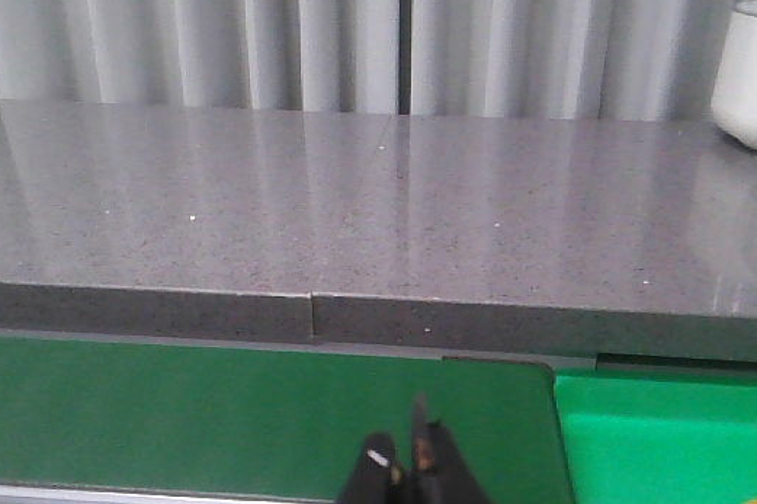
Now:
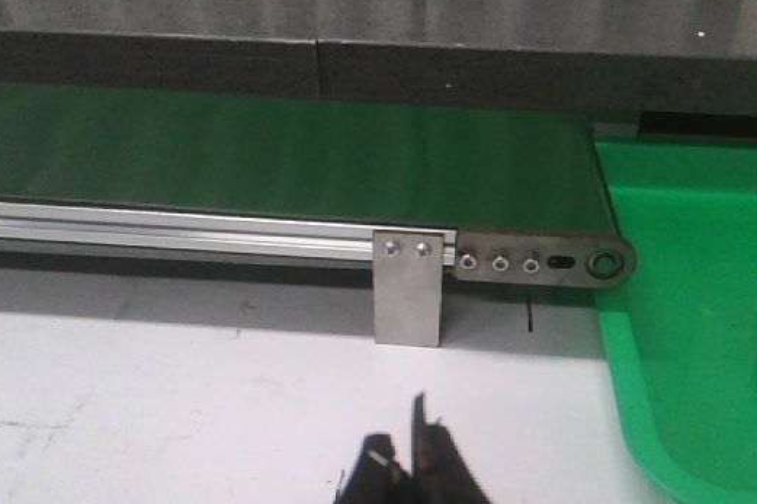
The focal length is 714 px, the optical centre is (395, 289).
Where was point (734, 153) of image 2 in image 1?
[682, 388]
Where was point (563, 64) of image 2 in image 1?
[526, 315]
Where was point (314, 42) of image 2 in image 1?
[310, 296]
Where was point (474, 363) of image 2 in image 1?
out of view
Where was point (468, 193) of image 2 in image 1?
hidden
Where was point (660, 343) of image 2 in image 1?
out of view
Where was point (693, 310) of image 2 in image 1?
out of view
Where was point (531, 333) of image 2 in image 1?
out of view
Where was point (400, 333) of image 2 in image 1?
out of view
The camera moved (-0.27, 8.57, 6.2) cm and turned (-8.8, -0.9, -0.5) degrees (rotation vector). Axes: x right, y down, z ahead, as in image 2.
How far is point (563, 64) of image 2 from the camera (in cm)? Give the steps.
Same point in image 1: (526, 315)
Lens distortion: small
Corrected for the turn = (526, 315) rotated by (8.8, 0.9, 0.5) degrees = (539, 206)
Shift in y = 206 - 64 = 142 px
Pixels from centre = 206 - 289 = -83 px
Depth = (focal length * move down - pixels from centre * move ahead) / shift = (714 * 8.57 - (-83) * 6.2) / 142 = (6118.98 - (-514.6)) / 142 = 6633.58 / 142 = 46.7 cm
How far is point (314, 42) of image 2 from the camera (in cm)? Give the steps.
Same point in image 1: (310, 296)
Lens distortion: small
Corrected for the turn = (310, 296) rotated by (8.8, 0.9, 0.5) degrees = (321, 185)
Shift in y = 185 - 42 = 143 px
Pixels from centre = 185 - 289 = -104 px
Depth = (focal length * move down - pixels from centre * move ahead) / shift = (714 * 8.57 - (-104) * 6.2) / 143 = (6118.98 - (-644.8)) / 143 = 6763.78 / 143 = 47.3 cm
